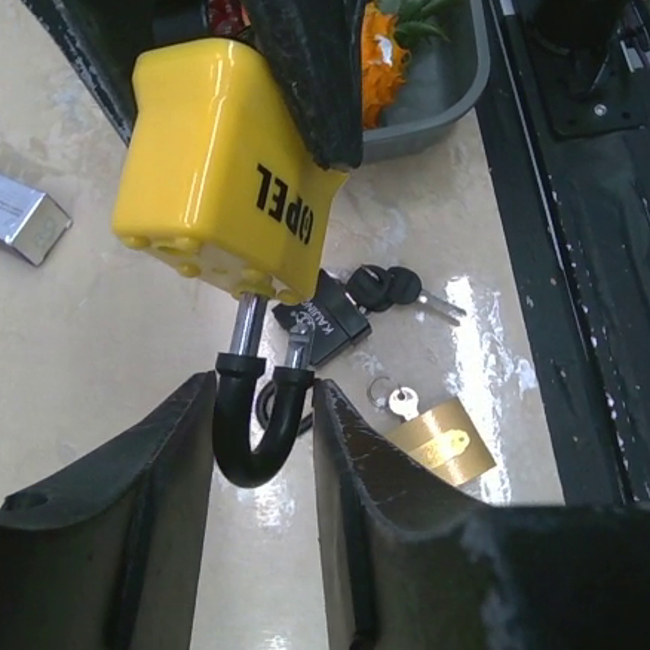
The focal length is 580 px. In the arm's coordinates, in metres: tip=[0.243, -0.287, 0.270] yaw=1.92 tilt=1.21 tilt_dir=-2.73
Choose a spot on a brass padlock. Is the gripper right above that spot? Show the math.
Brass padlock: pixel (440, 438)
Where the gripper would land: (263, 394)
Error right in the image: about 0.067 m
Error up in the image: about 0.018 m, after correcting for the viewing angle (in raw pixels, the point is below the landing spot)
Image right, in the arm's axes = (cos(yaw), sin(yaw)) = (cos(1.92), sin(1.92)) = (-0.342, 0.940)
Image up, in the arm's axes = (-sin(yaw), cos(yaw)) = (-0.940, -0.342)
Move = error right * image right + error up * image up = 0.067 * (-0.342, 0.940) + 0.018 * (-0.940, -0.342) = (-0.040, 0.057) m
Target = tip + move = (0.243, -0.287) + (-0.040, 0.057) = (0.203, -0.230) m
Length of the move = sqrt((-0.040)^2 + 0.057^2) = 0.070 m
Lined up (within 0.02 m)? 0.070 >= 0.02, so no
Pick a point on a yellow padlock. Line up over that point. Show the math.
Yellow padlock: pixel (224, 198)
Where the gripper would land: (263, 394)
Error right in the image: about 0.005 m, after correcting for the viewing angle (in raw pixels, the point is left of the landing spot)
Error up in the image: about 0.019 m
Image right, in the arm's axes = (cos(yaw), sin(yaw)) = (cos(1.92), sin(1.92)) = (-0.342, 0.940)
Image up, in the arm's axes = (-sin(yaw), cos(yaw)) = (-0.940, -0.342)
Move = error right * image right + error up * image up = 0.005 * (-0.342, 0.940) + 0.019 * (-0.940, -0.342) = (-0.020, -0.002) m
Target = tip + move = (0.243, -0.287) + (-0.020, -0.002) = (0.223, -0.289) m
Length of the move = sqrt((-0.020)^2 + (-0.002)^2) = 0.02010 m
Lined up already (within 0.02 m)? 0.02010 >= 0.02, so no
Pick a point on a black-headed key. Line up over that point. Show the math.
Black-headed key: pixel (407, 290)
Where the gripper would land: (263, 394)
Error right in the image: about 0.053 m
Error up in the image: about 0.121 m
Image right, in the arm's axes = (cos(yaw), sin(yaw)) = (cos(1.92), sin(1.92)) = (-0.342, 0.940)
Image up, in the arm's axes = (-sin(yaw), cos(yaw)) = (-0.940, -0.342)
Move = error right * image right + error up * image up = 0.053 * (-0.342, 0.940) + 0.121 * (-0.940, -0.342) = (-0.132, 0.008) m
Target = tip + move = (0.243, -0.287) + (-0.132, 0.008) = (0.111, -0.279) m
Length of the move = sqrt((-0.132)^2 + 0.008^2) = 0.132 m
Lined up already (within 0.02 m)? 0.132 >= 0.02, so no
